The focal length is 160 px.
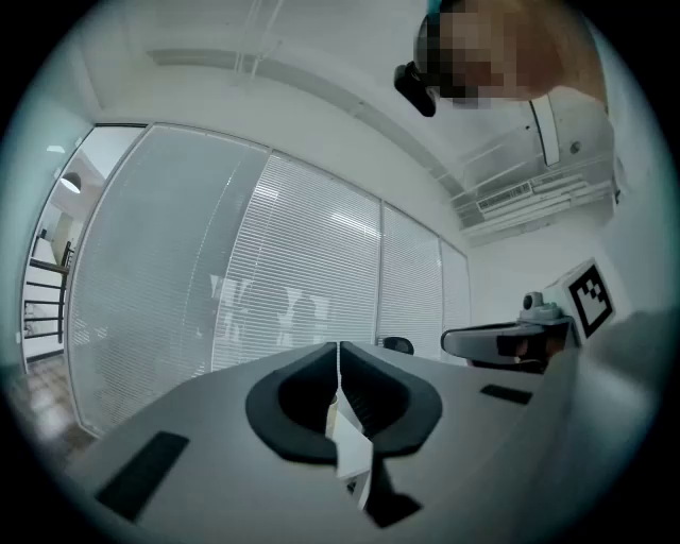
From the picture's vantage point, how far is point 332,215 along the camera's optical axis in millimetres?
1199

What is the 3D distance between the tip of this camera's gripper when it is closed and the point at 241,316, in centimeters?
89.7

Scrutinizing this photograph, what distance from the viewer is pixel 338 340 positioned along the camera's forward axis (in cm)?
105.1

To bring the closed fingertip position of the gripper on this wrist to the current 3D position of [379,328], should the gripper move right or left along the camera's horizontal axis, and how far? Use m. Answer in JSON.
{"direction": "right", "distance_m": 0.313}

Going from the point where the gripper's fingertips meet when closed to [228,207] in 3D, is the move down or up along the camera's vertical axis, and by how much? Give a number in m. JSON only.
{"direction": "up", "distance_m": 0.431}

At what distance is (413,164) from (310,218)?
2.137 m

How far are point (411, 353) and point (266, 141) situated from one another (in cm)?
203.9

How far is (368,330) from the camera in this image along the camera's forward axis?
3.876ft

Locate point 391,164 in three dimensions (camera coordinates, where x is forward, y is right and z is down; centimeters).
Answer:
(177.7, 66.1, -134.3)

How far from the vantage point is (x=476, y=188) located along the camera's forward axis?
7.122 feet

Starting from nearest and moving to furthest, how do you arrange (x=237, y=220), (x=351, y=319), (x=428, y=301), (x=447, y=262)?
(x=237, y=220) → (x=351, y=319) → (x=428, y=301) → (x=447, y=262)

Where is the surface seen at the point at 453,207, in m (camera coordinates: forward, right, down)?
(2.591, 2.180, -1.185)

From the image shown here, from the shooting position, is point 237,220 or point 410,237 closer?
point 237,220

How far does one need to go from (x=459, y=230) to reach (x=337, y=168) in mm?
2565

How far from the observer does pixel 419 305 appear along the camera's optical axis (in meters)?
1.520

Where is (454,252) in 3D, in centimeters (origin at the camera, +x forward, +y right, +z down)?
(222.8, 182.3, -26.9)

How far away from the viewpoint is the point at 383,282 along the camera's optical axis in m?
1.321

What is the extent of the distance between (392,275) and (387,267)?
9.6 cm

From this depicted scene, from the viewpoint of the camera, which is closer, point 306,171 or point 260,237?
point 260,237

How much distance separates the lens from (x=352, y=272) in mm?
1199

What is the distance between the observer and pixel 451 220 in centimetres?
238.8

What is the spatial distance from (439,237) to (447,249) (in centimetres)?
27.2

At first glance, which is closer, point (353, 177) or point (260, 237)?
point (260, 237)

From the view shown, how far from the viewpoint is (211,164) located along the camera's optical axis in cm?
79.2

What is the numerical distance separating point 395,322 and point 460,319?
1.515 m

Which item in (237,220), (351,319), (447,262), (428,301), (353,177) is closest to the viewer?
(237,220)

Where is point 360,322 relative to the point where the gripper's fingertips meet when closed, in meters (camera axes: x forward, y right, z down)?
(1.051, 0.150, 0.347)
